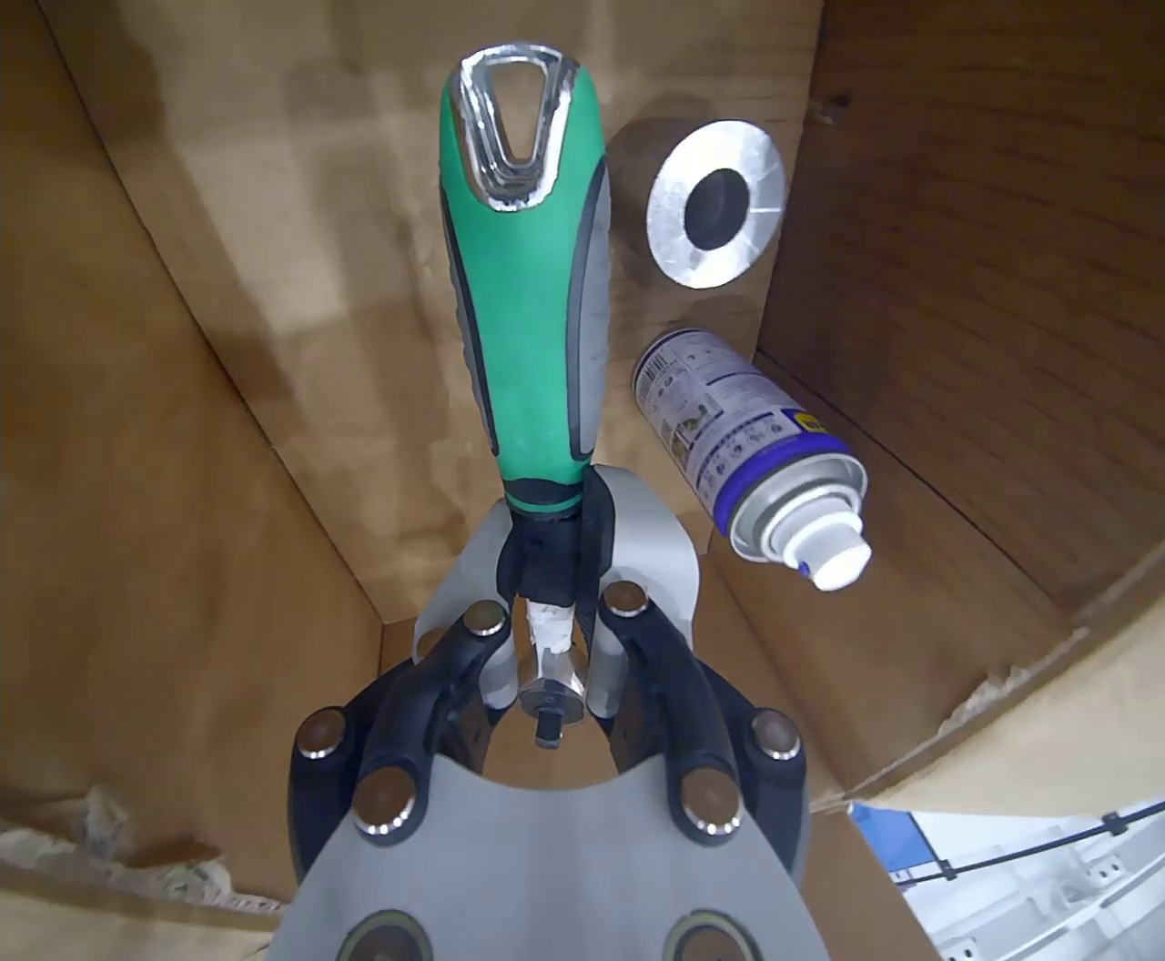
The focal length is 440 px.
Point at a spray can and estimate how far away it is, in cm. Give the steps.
Position in the image: (755, 438)
Opposite edges: (709, 513), (801, 406)
Size in pixels = sqrt((801 - 709)**2 + (513 - 406)**2) = 141 px
Physical size ~ 4.5 cm
Depth = focal length * physical size / size in pixels = 440 * 4.5 / 141 = 14.0 cm
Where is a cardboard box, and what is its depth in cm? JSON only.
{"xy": [956, 227], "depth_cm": 10.1}
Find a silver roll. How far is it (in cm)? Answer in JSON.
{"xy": [715, 208], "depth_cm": 11.8}
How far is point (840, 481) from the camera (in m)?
0.124
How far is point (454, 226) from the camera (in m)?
0.074
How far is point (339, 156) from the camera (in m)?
0.126
